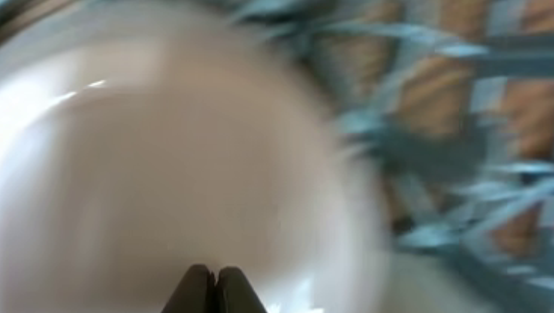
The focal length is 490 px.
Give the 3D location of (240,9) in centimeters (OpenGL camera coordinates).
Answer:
(-1.3, 5.4, -17.5)

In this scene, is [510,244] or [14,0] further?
[510,244]

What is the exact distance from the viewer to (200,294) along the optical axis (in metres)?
0.081

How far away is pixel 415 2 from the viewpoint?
19.0 cm

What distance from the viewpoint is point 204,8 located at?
0.174m

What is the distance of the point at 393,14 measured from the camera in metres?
0.190

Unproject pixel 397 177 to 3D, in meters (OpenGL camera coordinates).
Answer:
(0.046, -0.008, -0.198)

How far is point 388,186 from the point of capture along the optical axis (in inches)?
7.85

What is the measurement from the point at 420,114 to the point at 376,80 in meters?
0.022

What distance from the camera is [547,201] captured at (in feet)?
0.674

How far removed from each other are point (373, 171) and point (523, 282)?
72 mm

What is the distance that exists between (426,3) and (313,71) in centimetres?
5.1

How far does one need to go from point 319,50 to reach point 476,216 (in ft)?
0.292

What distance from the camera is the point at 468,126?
0.198 meters

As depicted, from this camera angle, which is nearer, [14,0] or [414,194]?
[14,0]

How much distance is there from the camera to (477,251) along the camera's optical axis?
0.203 meters

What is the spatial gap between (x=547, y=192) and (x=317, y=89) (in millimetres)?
98

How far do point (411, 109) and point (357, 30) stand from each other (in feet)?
0.122

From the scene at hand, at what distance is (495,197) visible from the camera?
20.4cm

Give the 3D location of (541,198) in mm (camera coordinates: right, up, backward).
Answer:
(101, -16, -205)
